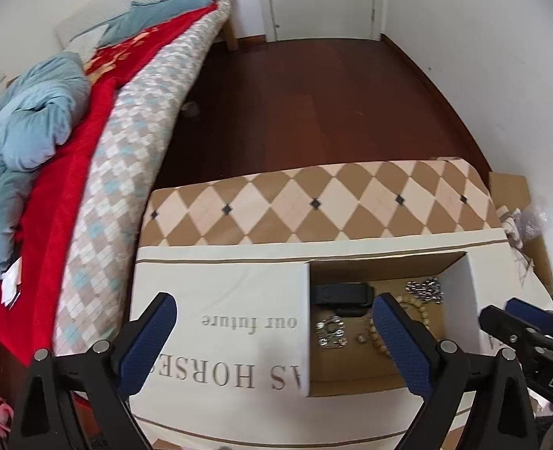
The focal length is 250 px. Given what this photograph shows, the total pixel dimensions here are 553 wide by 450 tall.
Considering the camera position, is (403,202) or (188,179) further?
(188,179)

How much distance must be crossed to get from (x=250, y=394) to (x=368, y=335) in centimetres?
14.5

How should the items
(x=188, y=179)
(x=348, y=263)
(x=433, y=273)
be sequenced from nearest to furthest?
(x=348, y=263) → (x=433, y=273) → (x=188, y=179)

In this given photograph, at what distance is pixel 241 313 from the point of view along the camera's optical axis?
0.268 meters

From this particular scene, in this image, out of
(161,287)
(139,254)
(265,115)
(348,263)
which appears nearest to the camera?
(348,263)

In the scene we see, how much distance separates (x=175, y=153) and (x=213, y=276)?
0.947m

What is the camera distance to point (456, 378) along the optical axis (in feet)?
0.159

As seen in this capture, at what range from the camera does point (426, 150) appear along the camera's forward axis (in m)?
0.917

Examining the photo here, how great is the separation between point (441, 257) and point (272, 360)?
0.210m

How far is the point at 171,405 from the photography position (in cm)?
21.8

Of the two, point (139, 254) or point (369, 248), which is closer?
point (369, 248)

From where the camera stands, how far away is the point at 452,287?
0.726 feet

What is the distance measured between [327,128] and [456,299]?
95.1 cm

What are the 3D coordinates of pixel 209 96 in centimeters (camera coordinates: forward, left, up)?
(124.7, 38.5, 73.8)

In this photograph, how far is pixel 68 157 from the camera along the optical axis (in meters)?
0.381

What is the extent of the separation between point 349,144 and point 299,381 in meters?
0.928

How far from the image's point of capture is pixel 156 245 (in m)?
0.321

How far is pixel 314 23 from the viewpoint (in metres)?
1.417

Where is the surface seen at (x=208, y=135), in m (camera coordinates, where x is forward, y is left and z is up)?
(1.078, 0.321, 0.420)

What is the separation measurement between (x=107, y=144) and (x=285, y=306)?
1.563ft

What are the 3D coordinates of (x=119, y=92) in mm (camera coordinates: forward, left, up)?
(500, 428, 360)

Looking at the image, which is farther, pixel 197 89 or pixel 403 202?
pixel 197 89

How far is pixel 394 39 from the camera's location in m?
1.291
